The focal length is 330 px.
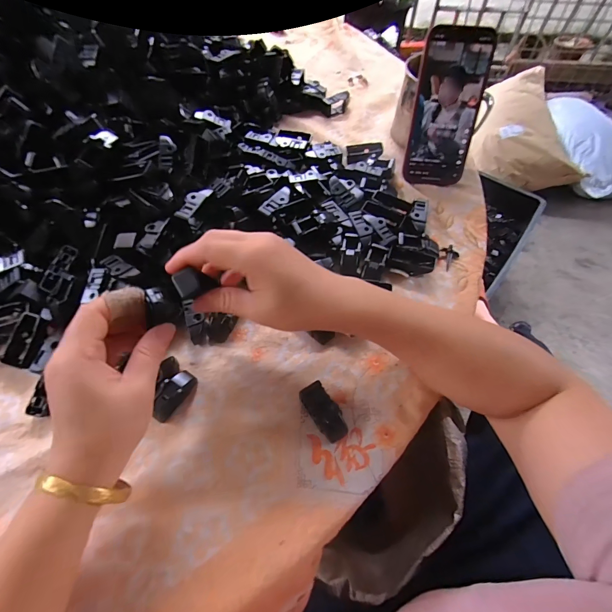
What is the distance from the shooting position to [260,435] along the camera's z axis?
0.282 meters

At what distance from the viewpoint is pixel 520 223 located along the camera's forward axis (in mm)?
958

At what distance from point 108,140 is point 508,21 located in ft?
5.646

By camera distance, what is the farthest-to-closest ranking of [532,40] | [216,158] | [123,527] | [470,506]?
1. [532,40]
2. [470,506]
3. [216,158]
4. [123,527]

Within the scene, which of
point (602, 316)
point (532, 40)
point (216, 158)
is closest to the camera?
point (216, 158)

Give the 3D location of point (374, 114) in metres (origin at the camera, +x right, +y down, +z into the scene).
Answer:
(0.105, -0.292, 0.501)

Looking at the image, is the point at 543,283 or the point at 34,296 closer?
the point at 34,296

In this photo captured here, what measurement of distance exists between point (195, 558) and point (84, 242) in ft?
0.973

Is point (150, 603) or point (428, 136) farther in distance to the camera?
point (428, 136)

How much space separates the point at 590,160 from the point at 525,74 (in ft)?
1.267

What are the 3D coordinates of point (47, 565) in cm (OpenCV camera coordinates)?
(-14.9, 15.0, 18.9)

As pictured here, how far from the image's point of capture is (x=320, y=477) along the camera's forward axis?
26.7cm

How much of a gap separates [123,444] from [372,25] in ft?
6.048

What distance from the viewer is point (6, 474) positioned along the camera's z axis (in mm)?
264

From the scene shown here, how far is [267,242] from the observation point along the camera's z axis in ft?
0.769

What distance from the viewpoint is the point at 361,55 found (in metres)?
0.576

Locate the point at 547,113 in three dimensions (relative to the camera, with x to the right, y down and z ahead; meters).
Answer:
(0.824, -0.656, 1.121)

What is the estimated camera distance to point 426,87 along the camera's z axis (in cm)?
37.4

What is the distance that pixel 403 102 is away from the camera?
0.431 meters

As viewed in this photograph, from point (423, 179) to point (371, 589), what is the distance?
1.875 feet

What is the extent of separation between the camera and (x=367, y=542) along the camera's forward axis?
64.1 centimetres

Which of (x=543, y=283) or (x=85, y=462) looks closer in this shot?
(x=85, y=462)

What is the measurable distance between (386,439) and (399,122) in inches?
15.91
